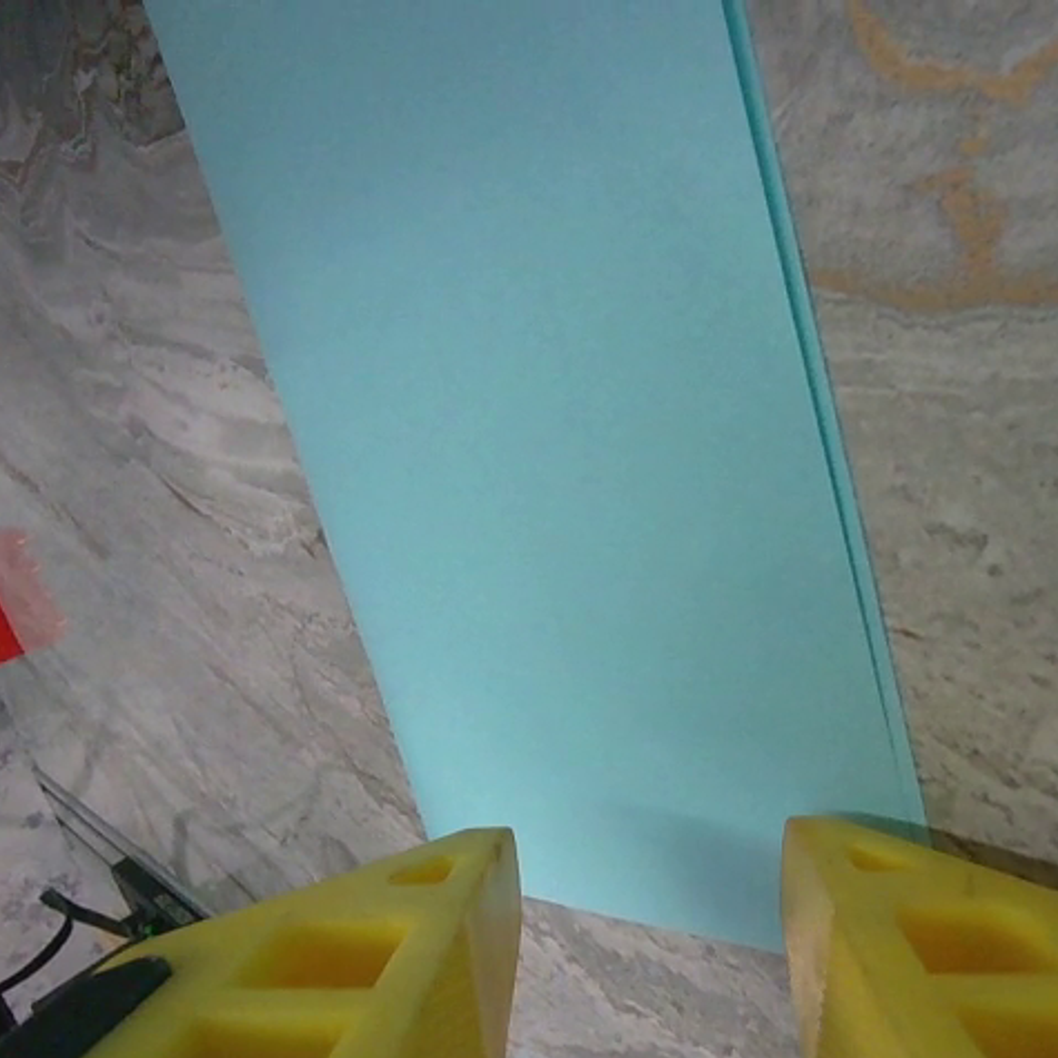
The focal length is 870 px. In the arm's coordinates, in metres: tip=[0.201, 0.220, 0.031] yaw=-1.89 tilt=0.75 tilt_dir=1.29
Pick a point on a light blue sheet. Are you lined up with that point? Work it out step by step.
Light blue sheet: pixel (508, 228)
Spot straight below the gripper: (753, 776)
Error right in the picture: about -0.035 m
Error up in the picture: about 0.061 m
Picture right, in the arm's axes = (cos(yaw), sin(yaw)) = (cos(-1.89), sin(-1.89)) = (-0.314, -0.949)
Picture up, in the arm's axes = (-sin(yaw), cos(yaw)) = (0.949, -0.314)
Move = error right * picture right + error up * picture up = -0.035 * (-0.314, -0.949) + 0.061 * (0.949, -0.314) = (0.069, 0.014) m
Target = tip + move = (0.201, 0.220) + (0.069, 0.014) = (0.270, 0.234) m
Distance to move = sqrt(0.069^2 + 0.014^2) = 0.070 m
Lined up (within 0.02 m)? 0.070 >= 0.02, so no
